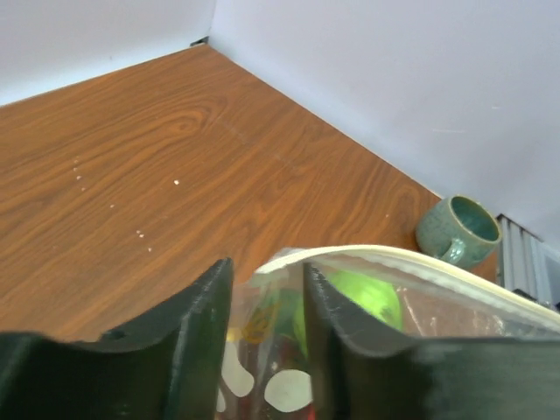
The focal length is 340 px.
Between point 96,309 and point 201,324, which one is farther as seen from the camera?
point 96,309

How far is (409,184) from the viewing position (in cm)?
64.6

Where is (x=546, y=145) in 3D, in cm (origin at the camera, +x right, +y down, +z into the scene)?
(45.7, -11.8, 59.1)

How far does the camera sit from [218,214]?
0.434 metres

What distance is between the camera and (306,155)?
0.585 m

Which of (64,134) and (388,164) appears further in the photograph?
(388,164)

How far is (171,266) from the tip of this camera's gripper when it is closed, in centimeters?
24.8

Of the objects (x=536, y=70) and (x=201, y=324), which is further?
(x=536, y=70)

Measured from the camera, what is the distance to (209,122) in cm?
55.0

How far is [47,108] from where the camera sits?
446mm

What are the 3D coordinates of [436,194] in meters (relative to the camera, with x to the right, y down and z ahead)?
(0.292, -0.035, 0.660)

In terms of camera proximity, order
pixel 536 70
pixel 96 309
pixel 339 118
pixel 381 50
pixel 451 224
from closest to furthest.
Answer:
pixel 96 309 → pixel 451 224 → pixel 536 70 → pixel 381 50 → pixel 339 118

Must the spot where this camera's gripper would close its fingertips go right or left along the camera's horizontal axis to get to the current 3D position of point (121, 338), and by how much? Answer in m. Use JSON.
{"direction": "left", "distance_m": 0.025}

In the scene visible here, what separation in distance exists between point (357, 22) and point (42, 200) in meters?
0.577

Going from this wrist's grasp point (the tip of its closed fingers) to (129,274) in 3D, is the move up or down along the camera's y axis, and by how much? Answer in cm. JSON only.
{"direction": "down", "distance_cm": 3.8}

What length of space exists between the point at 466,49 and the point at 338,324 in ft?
2.107

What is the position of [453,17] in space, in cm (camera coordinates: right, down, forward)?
(27.5, -32.0, 55.1)

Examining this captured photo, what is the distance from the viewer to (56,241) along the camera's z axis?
13.33 inches

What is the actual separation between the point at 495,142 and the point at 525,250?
0.216 metres

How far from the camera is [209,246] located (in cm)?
40.0

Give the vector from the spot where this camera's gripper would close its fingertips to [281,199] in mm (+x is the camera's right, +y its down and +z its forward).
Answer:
(2, -44, 346)

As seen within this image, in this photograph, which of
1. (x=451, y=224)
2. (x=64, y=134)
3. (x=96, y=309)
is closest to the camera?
(x=96, y=309)

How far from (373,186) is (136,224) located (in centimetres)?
39.1

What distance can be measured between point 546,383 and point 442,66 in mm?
678

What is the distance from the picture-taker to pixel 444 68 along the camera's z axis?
0.597 meters

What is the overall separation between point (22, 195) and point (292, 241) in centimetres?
30.7

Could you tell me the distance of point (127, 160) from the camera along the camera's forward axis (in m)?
0.437
